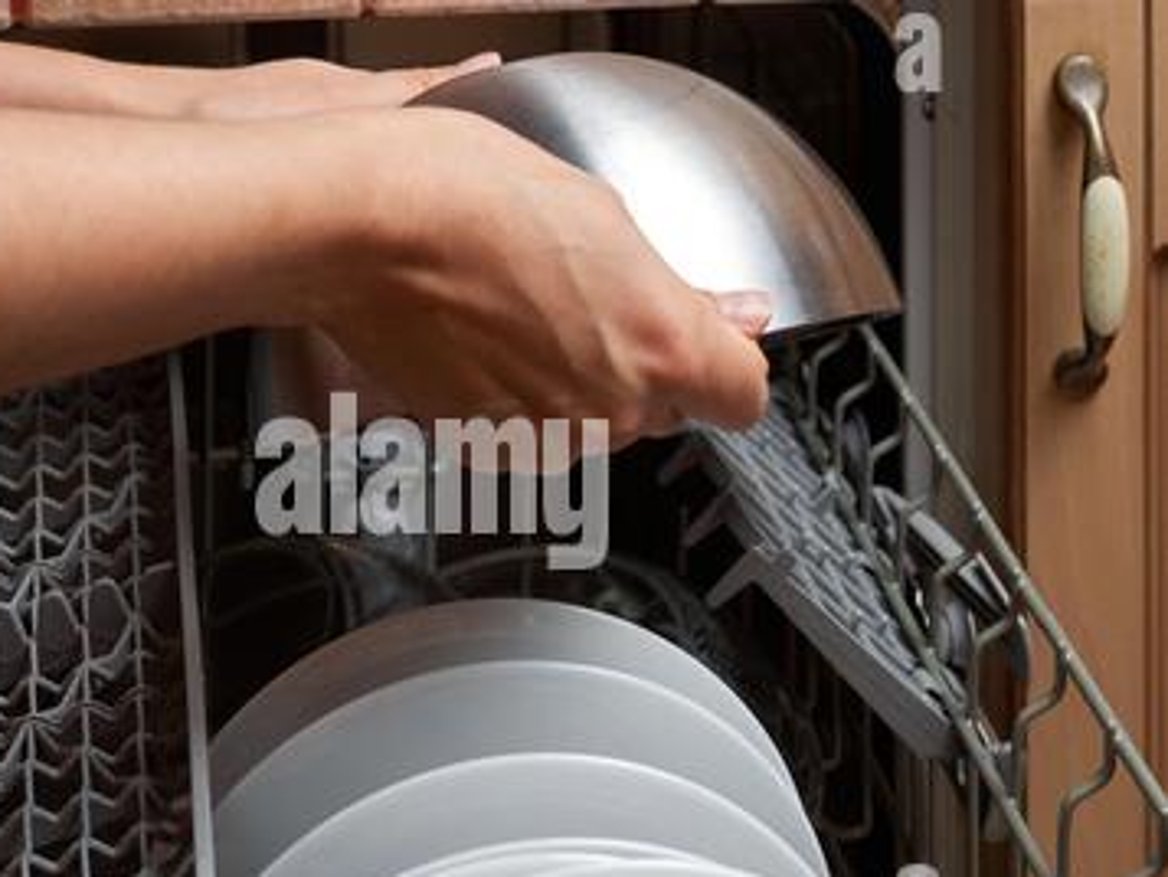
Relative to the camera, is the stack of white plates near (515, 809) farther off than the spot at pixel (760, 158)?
No
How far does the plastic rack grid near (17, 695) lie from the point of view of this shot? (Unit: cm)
127.6cm
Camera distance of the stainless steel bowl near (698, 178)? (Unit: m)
1.285m
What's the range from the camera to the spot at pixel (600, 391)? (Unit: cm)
118.1cm
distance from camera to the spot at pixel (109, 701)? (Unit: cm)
125.9cm
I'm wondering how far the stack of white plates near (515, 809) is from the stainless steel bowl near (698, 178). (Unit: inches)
12.0in
